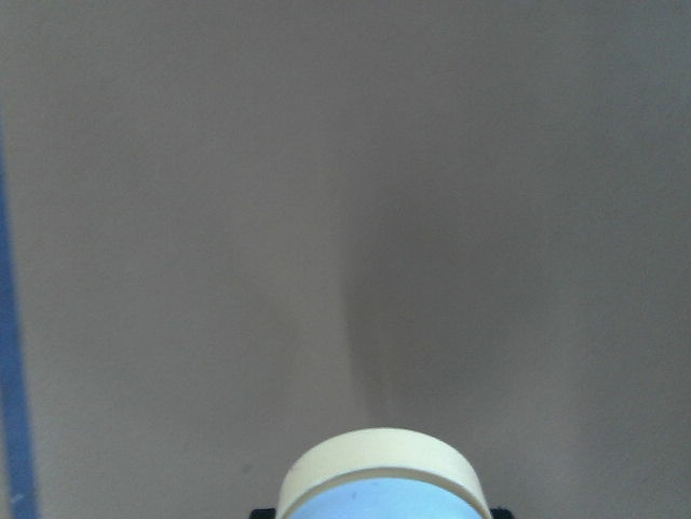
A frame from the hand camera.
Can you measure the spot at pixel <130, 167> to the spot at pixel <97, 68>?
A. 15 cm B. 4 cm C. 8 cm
B. 4 cm
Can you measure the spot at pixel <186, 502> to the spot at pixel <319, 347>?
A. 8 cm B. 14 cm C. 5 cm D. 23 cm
A. 8 cm
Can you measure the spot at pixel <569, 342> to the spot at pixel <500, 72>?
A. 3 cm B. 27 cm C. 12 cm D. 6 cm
C. 12 cm
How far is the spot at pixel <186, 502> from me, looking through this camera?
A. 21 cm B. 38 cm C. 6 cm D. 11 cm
A. 21 cm
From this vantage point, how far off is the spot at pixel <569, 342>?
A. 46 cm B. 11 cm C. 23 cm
C. 23 cm
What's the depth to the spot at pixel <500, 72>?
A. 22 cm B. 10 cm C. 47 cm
A. 22 cm
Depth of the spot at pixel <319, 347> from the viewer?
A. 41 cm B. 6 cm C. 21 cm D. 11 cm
C. 21 cm
